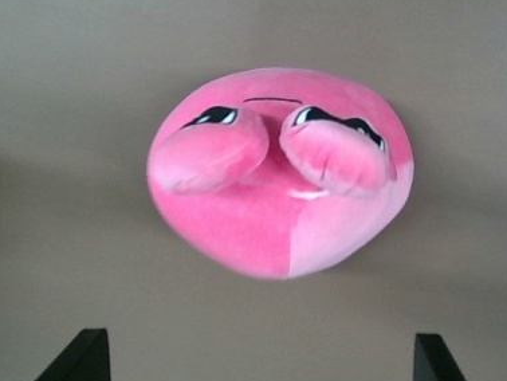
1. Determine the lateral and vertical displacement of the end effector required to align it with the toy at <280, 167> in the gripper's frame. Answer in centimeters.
right by 0.1 cm, up by 4.0 cm
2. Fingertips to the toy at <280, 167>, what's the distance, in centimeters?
13.2 cm
